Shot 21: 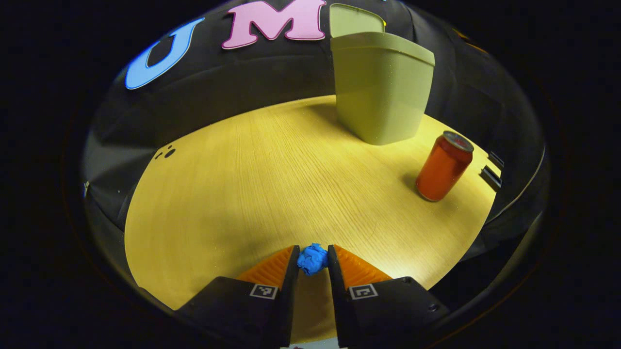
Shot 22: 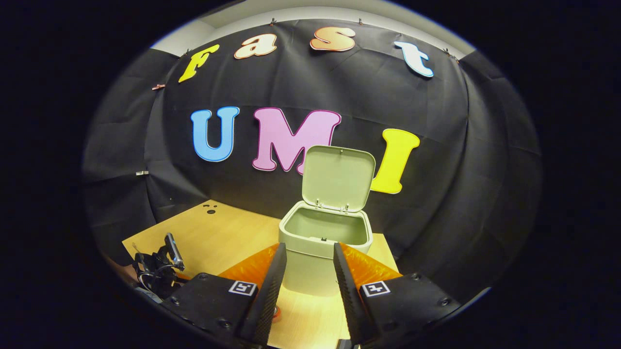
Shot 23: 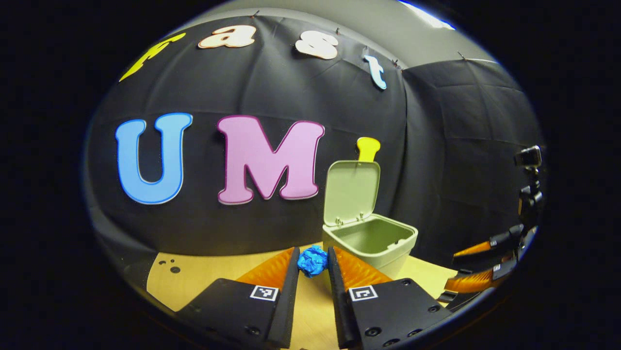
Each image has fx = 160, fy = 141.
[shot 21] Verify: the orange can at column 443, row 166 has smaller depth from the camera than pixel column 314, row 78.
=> Yes
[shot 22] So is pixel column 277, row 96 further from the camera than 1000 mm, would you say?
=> No
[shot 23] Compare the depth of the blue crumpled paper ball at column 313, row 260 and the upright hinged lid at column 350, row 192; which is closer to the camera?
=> The blue crumpled paper ball
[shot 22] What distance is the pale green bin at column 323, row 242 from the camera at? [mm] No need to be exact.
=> Approximately 263 mm
